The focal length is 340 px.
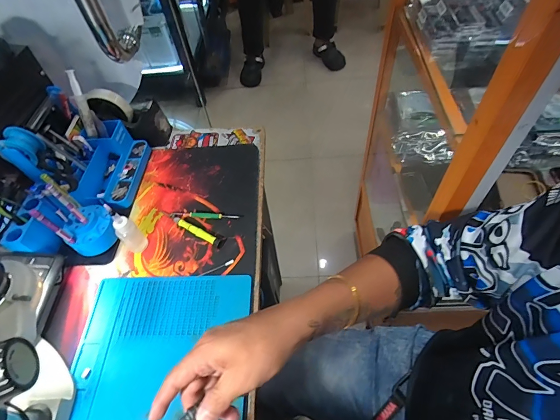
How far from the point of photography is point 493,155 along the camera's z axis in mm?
400

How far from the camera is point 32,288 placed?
40.7cm

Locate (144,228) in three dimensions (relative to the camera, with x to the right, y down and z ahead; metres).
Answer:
(-0.228, 0.031, 0.568)

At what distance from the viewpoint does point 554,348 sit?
0.254 meters

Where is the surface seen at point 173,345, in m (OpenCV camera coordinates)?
(-0.143, 0.181, 0.452)

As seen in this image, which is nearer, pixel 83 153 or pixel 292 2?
pixel 83 153

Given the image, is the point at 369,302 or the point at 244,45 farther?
the point at 244,45

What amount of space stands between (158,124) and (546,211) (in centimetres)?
60.5

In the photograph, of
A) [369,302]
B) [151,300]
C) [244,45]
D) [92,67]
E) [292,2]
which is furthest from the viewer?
[292,2]

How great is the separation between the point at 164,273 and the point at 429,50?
568 mm

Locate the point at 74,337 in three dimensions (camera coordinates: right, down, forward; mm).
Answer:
(-283, 176, 466)

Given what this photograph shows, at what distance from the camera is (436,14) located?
1.962 ft

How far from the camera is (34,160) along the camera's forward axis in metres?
0.498

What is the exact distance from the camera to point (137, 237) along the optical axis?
0.530 m

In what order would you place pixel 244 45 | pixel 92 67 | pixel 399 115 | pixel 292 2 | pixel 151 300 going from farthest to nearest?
pixel 292 2 > pixel 244 45 > pixel 399 115 > pixel 92 67 > pixel 151 300

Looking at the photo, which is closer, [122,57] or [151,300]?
[151,300]

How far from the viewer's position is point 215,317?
0.470 meters

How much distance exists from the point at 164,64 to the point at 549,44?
5.856ft

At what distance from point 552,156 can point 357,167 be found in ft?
3.063

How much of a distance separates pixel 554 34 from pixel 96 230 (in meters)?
0.587

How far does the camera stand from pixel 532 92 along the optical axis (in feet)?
1.074

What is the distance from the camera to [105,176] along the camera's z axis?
2.015 feet

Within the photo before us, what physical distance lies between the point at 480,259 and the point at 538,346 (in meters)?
0.095
